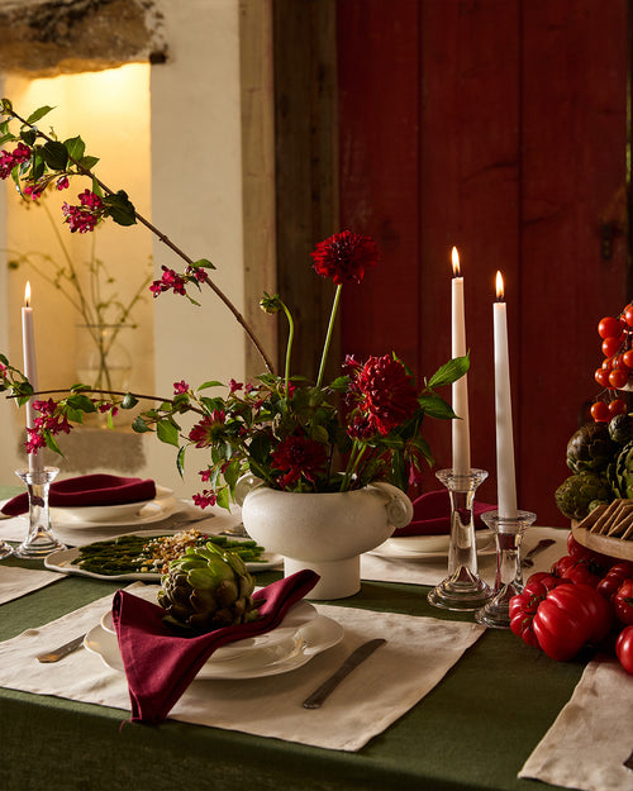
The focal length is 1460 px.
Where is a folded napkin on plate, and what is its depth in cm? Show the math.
Position in the image: (179, 653)
Opposite edges: (125, 673), (318, 577)
Apparent span = √((318 − 125)² + (673 − 577)²) = 216 px
Actual span ≈ 21.6 cm
Depth = focal length × actual span ÷ apparent span = 1460 × 21.6 ÷ 216 = 146.0 cm
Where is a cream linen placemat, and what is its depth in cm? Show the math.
Position in the image: (439, 563)
Opposite edges: (361, 576), (566, 546)
Apparent span = √((566 − 361)² + (576 − 546)²) = 207 px
Actual span ≈ 26.9 cm
Depth = focal length × actual span ÷ apparent span = 1460 × 26.9 ÷ 207 = 189.7 cm
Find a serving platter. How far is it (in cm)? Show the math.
Position in the image: (148, 576)
Opposite edges: (44, 563), (282, 558)
Apparent span = √((282 − 44)² + (563 − 558)²) = 238 px
Actual span ≈ 31.2 cm
Depth = focal length × actual span ÷ apparent span = 1460 × 31.2 ÷ 238 = 191.4 cm
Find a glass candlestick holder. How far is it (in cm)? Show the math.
Position in the image: (461, 547)
Opposite edges: (460, 610), (462, 473)
Apparent span = √((462 − 460)² + (610 − 473)²) = 137 px
Actual span ≈ 16.2 cm
Depth = focal length × actual span ÷ apparent span = 1460 × 16.2 ÷ 137 = 172.6 cm
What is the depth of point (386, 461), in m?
1.767
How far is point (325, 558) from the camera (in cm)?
172.2
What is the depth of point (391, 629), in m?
1.645
